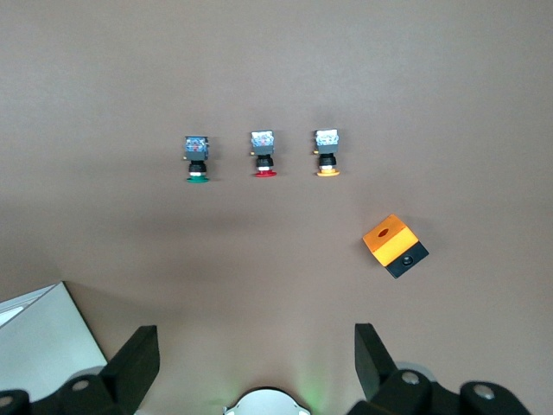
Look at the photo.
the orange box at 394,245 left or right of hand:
right
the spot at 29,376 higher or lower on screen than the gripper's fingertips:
lower
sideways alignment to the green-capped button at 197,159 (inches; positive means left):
4.7
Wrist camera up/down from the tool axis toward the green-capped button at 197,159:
up
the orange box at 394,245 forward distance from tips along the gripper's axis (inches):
14.9
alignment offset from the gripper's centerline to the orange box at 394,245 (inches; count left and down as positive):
(-8.0, 1.7)
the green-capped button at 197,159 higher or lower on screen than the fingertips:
higher
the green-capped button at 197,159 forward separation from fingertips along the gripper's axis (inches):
15.9
